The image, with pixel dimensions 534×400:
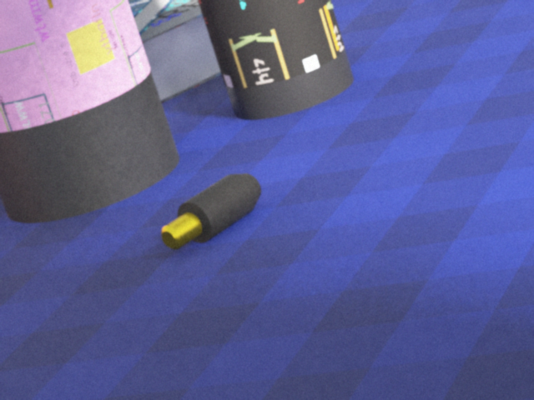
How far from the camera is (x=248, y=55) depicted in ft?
2.62

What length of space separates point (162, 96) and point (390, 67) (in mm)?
123

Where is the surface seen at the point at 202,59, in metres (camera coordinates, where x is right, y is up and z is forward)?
(-0.031, 0.067, 0.904)

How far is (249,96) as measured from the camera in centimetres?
80.8

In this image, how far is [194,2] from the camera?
93.1cm

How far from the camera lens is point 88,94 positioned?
0.74 m

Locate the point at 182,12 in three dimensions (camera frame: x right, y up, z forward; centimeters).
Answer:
(-4.1, 9.1, 91.5)

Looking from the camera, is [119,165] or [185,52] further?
[185,52]

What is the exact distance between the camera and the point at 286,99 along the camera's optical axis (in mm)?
802

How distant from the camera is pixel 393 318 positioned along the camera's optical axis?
0.56m

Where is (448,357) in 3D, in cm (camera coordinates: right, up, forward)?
(5.0, -4.3, 51.8)

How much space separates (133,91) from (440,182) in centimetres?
15.5

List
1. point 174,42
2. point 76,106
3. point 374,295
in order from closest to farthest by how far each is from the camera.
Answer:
point 374,295
point 76,106
point 174,42

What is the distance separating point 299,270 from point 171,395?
0.08 metres

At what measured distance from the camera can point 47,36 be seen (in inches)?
28.90

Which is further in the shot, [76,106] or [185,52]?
[185,52]

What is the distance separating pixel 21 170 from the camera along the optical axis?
0.76 metres

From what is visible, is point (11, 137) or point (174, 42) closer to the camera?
point (11, 137)

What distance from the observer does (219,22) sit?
800 millimetres

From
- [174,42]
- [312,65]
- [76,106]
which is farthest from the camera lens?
[174,42]

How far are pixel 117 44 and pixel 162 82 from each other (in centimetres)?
14.0

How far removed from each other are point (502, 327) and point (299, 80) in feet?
0.96

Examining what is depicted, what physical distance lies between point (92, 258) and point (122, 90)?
0.282 feet
